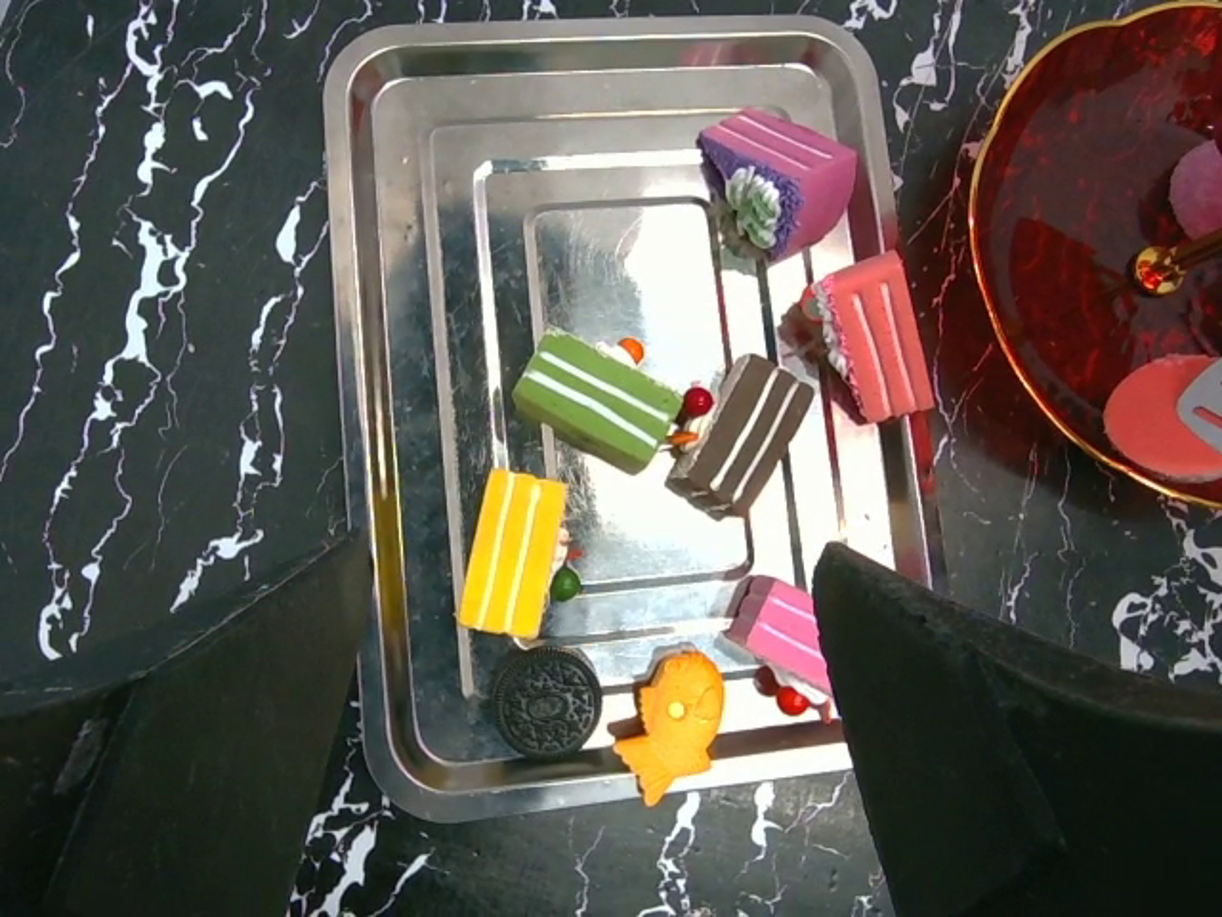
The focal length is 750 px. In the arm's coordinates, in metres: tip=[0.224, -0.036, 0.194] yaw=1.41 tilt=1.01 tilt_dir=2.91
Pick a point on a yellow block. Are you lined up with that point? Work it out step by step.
Yellow block: at (506, 583)
Where the gripper would land, going straight down: (553, 562)
Error right in the image ≈ -0.019 m
Error up in the image ≈ -0.009 m
Image right, in the arm's axes = (cos(yaw), sin(yaw)) = (cos(1.41), sin(1.41)) = (0.160, 0.987)
Image up, in the arm's axes = (-sin(yaw), cos(yaw)) = (-0.987, 0.160)
Move = error right × image right + error up × image up = -0.019 × (0.160, 0.987) + (-0.009) × (-0.987, 0.160) = (0.006, -0.020) m
New position = tip + move = (0.224, -0.036) + (0.006, -0.020) = (0.230, -0.056) m
Distance to move = √(0.006² + (-0.020)²) = 0.021 m
Lined up (within 0.02 m)? 0.021 ≥ 0.02, so no
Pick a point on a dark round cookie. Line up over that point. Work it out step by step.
Dark round cookie: at (545, 696)
Where the gripper would land, going straight down: (553, 562)
Error right in the image ≈ -0.002 m
Error up in the image ≈ -0.055 m
Image right, in the arm's axes = (cos(yaw), sin(yaw)) = (cos(1.41), sin(1.41)) = (0.160, 0.987)
Image up, in the arm's axes = (-sin(yaw), cos(yaw)) = (-0.987, 0.160)
Move = error right × image right + error up × image up = -0.002 × (0.160, 0.987) + (-0.055) × (-0.987, 0.160) = (0.054, -0.011) m
New position = tip + move = (0.224, -0.036) + (0.054, -0.011) = (0.278, -0.047) m
Distance to move = √(0.054² + (-0.011)²) = 0.055 m
Lined up before moving (within 0.02 m)? 0.055 ≥ 0.02, so no
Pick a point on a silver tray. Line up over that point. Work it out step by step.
Silver tray: at (516, 180)
Where the gripper would land, going straight down: (553, 562)
Error right in the image ≈ -0.018 m
Error up in the image ≈ 0.174 m
Image right, in the arm's axes = (cos(yaw), sin(yaw)) = (cos(1.41), sin(1.41)) = (0.160, 0.987)
Image up, in the arm's axes = (-sin(yaw), cos(yaw)) = (-0.987, 0.160)
Move = error right × image right + error up × image up = -0.018 × (0.160, 0.987) + 0.174 × (-0.987, 0.160) = (-0.175, 0.010) m
New position = tip + move = (0.224, -0.036) + (-0.175, 0.010) = (0.049, -0.026) m
Distance to move = √((-0.175)² + 0.010²) = 0.175 m
Lined up before moving (within 0.02 m)? 0.175 ≥ 0.02, so no
